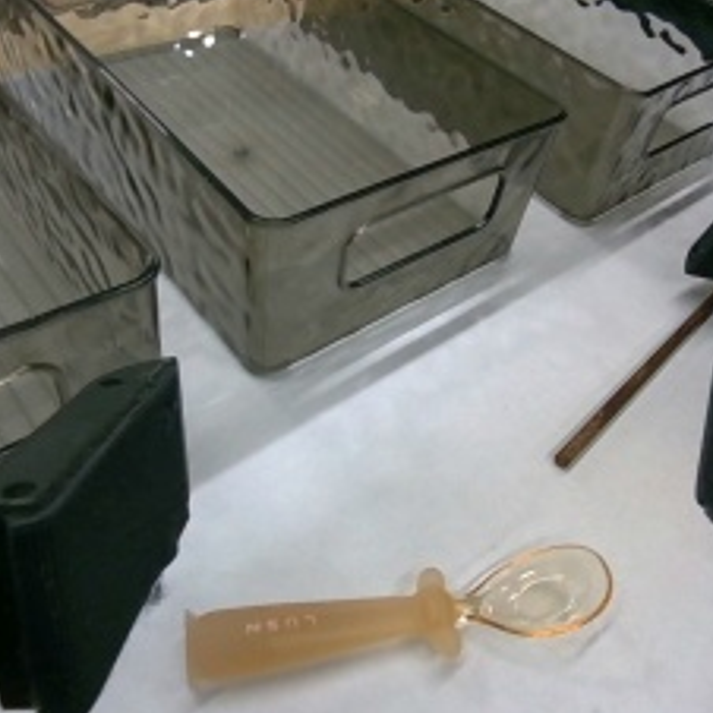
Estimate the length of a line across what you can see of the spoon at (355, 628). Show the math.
Real size ≈ 13.5 cm
Edges: (188, 659), (610, 582)
Apparent size = √((610 − 188)² + (659 − 582)²) = 429 px
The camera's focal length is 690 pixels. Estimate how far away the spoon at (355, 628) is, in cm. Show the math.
Distance = focal length × real size ÷ apparent size = 690 × 13.5 ÷ 429 = 21.7 cm
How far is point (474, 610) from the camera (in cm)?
21.2
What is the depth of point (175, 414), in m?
0.093
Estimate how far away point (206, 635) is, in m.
0.189
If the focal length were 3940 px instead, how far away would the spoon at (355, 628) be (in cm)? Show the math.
Distance = focal length × real size ÷ apparent size = 3940 × 13.5 ÷ 429 = 124.0 cm
